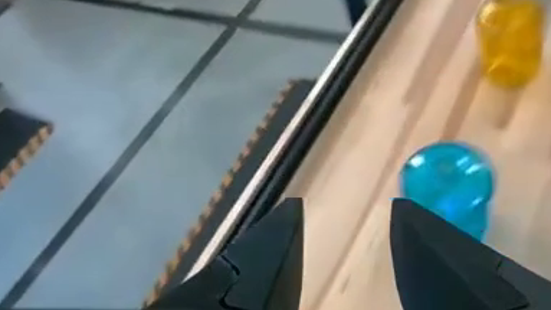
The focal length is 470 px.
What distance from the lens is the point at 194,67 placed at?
7.225ft

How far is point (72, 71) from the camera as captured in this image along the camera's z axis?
8.396ft

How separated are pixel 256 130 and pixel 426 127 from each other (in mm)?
1332

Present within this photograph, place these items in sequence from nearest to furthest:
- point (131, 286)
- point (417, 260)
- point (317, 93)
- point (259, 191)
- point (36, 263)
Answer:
point (417, 260) < point (259, 191) < point (317, 93) < point (131, 286) < point (36, 263)

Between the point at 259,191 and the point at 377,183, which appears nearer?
the point at 377,183

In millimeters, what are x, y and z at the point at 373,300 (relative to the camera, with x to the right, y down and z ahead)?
(83, 123, 393)

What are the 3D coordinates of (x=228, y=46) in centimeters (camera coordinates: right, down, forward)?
(-22.1, -51.0, 220.6)

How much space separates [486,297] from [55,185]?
2209mm

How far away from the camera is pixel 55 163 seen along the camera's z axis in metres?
2.138

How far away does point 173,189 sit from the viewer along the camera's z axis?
1.787 meters

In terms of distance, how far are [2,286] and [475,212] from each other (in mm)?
1930

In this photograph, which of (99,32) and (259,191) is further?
(99,32)

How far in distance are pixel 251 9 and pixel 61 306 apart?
1.534 meters

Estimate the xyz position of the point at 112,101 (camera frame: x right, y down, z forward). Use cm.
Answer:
(-76.7, -25.5, 226.5)

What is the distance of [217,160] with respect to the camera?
1.787 meters

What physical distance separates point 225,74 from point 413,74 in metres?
1.631

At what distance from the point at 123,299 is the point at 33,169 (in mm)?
927

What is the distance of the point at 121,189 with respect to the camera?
74.44 inches

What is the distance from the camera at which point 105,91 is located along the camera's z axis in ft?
7.675

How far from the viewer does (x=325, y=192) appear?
18.64 inches

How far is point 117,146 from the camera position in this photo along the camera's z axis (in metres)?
2.063

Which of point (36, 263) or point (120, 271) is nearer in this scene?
point (120, 271)

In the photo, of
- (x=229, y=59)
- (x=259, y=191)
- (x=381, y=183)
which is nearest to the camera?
(x=381, y=183)
